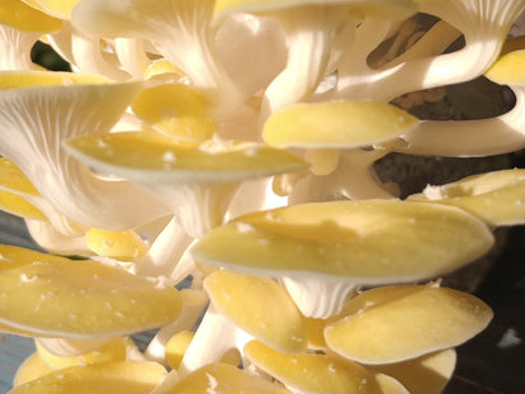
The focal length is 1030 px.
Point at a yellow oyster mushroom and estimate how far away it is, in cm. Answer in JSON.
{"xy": [345, 247], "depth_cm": 19.6}
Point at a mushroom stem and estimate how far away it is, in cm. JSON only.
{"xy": [421, 72], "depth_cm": 24.4}
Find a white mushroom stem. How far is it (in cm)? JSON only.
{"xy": [506, 126], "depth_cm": 25.2}
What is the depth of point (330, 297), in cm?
22.4
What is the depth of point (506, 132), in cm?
25.1
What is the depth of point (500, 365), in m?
0.309
